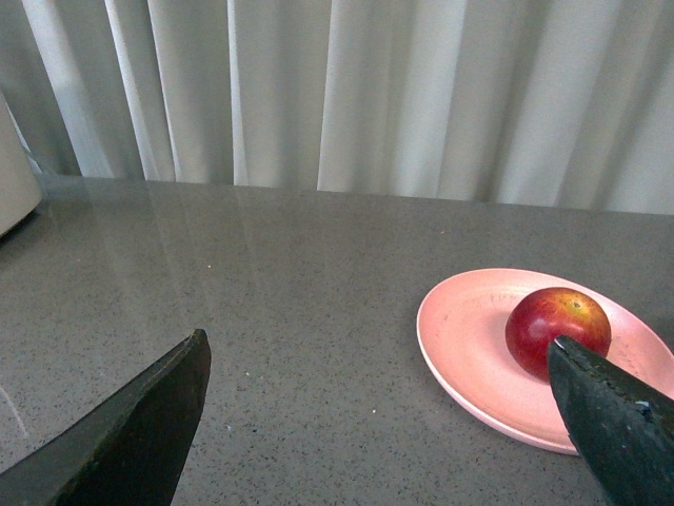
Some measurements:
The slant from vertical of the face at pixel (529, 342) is 13 deg.
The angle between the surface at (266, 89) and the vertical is 8 deg.
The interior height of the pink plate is 0.9 inches.
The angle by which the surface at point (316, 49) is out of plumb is 1 deg.
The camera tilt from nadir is 59 deg.
